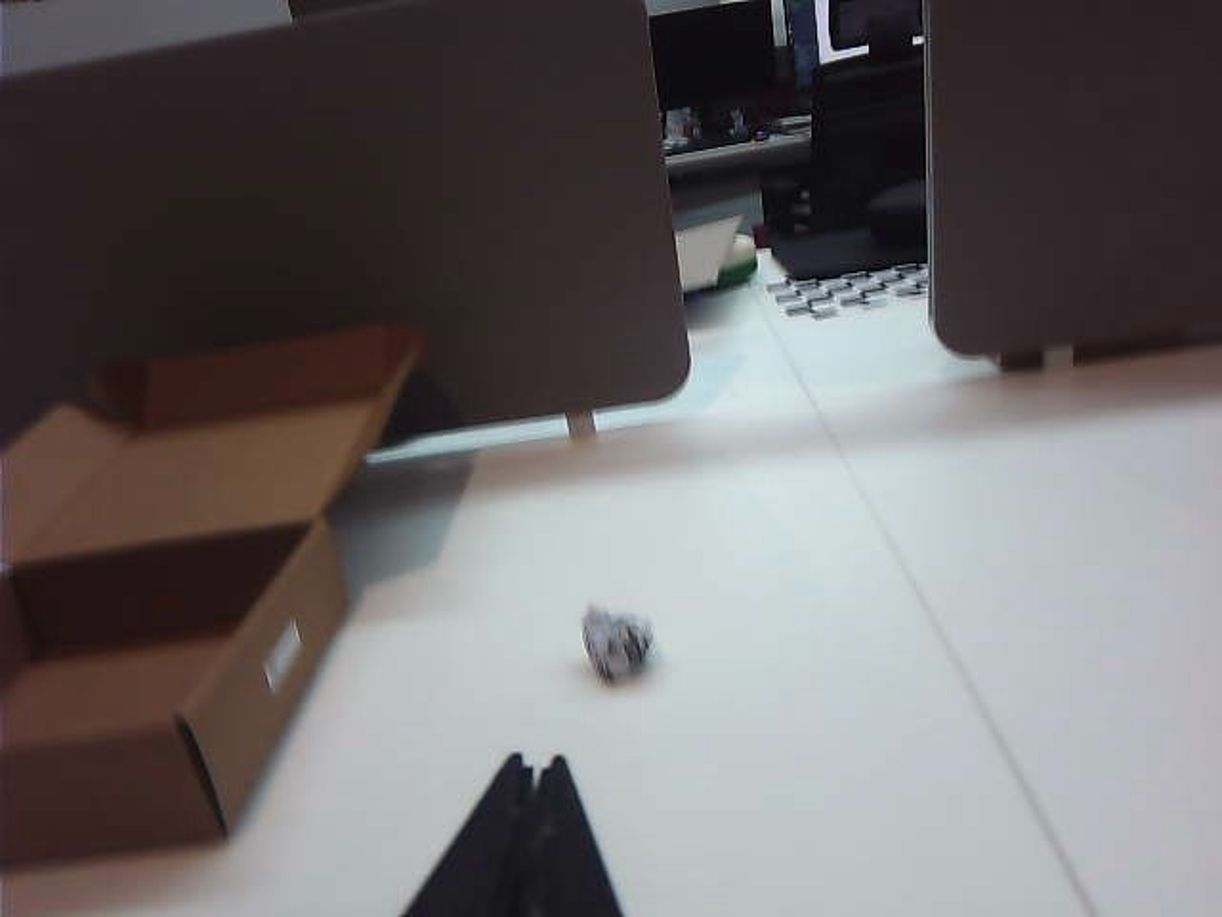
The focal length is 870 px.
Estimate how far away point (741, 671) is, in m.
0.43
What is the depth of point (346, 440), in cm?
61.1
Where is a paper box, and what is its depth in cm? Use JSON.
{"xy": [174, 612], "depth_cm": 54.0}
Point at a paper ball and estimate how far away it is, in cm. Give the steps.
Position in the image: (615, 644)
Edges: (617, 612), (617, 684)
Apparent size = 684 - 612 = 72 px
Actual size ~ 3.6 cm
Distance from the camera = focal length * actual size / apparent size = 870 * 3.6 / 72 = 43.5 cm
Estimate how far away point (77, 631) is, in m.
0.54
